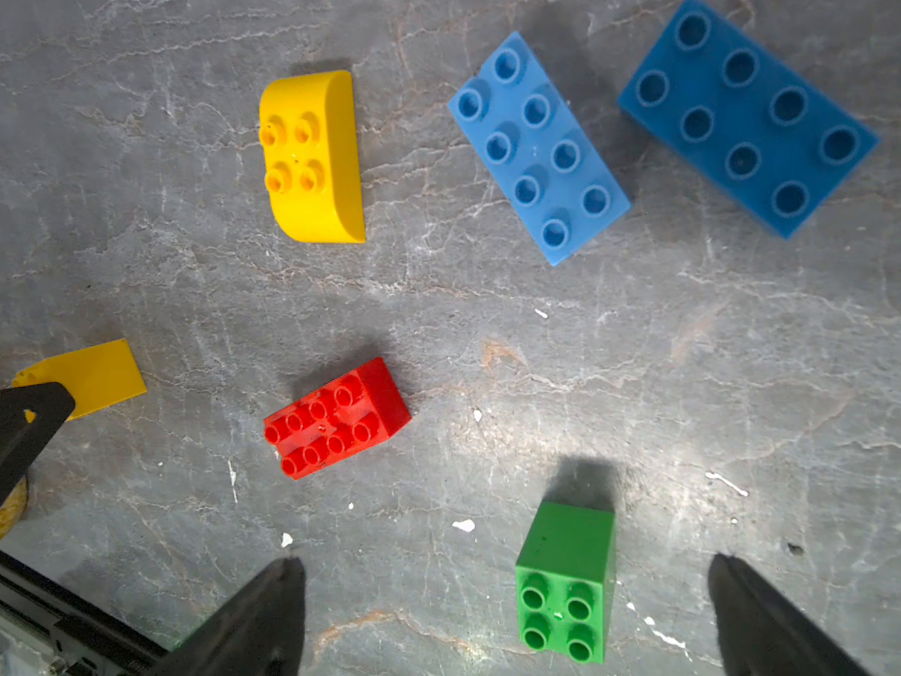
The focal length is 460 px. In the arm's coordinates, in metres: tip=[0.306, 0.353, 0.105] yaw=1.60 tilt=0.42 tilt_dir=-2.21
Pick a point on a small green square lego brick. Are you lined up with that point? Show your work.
Small green square lego brick: pixel (565, 559)
Spot straight below the gripper: (591, 410)
Error right in the picture ≈ -0.003 m
Error up in the picture ≈ -0.043 m
Picture right, in the arm's axes = (cos(yaw), sin(yaw)) = (cos(1.60), sin(1.60)) = (-0.029, 1.000)
Picture up, in the arm's axes = (-sin(yaw), cos(yaw)) = (-1.000, -0.029)
Move = error right * picture right + error up * picture up = -0.003 * (-0.029, 1.000) + (-0.043) * (-1.000, -0.029) = (0.043, -0.002) m
Goal = tip + move = (0.306, 0.353) + (0.043, -0.002) = (0.349, 0.351) m
Length of the move = sqrt(0.043^2 + (-0.002)^2) = 0.043 m
Lined up (within 0.02 m)? 0.043 >= 0.02, so no
